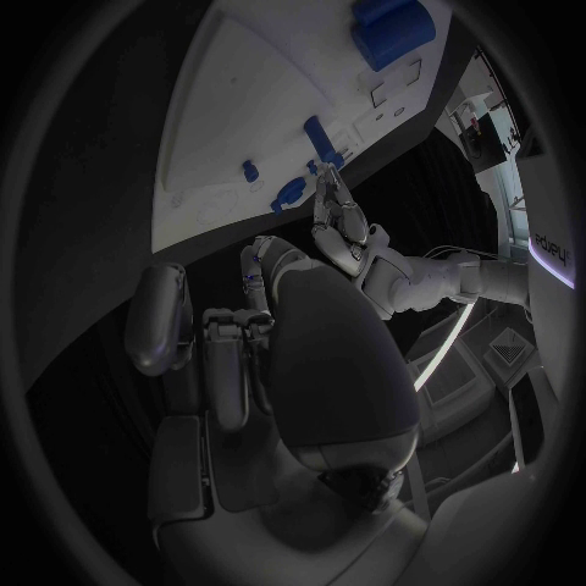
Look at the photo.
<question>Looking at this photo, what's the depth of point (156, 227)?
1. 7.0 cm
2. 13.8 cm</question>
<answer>2</answer>
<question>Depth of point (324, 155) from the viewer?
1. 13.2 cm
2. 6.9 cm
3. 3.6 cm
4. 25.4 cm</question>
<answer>1</answer>
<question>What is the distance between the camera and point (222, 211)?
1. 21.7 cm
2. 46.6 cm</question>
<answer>1</answer>
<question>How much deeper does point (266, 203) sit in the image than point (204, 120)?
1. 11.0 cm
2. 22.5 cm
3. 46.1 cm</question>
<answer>2</answer>
